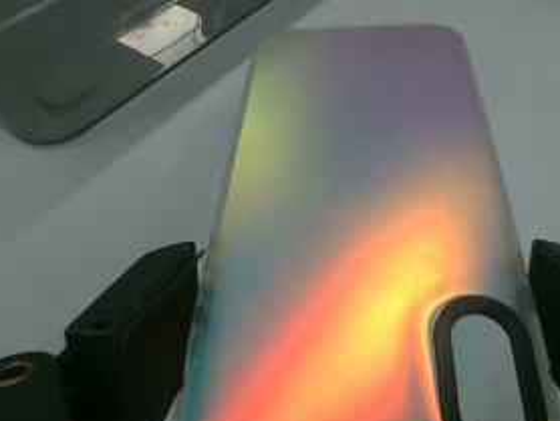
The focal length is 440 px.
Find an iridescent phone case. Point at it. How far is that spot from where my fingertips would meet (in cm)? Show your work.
Where the fingertips would meet: pixel (352, 270), depth ~ 11.4 cm
Iridescent phone case: pixel (363, 254), depth ~ 9.0 cm
Forward = object depth - fingertip depth = 9.0 - 11.4 = -2.4 cm
Right of the fingertips ~ 0.0 cm
Down from the fingertips ~ -0.5 cm
Total distance = sqrt(forward**2 + right**2 + down**2) = sqrt((-2.4)**2 + 0.0**2 + (-0.5)**2) = 2.5 cm
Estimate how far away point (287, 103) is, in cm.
12.5
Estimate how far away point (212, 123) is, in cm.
19.4
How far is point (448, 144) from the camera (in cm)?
10.6
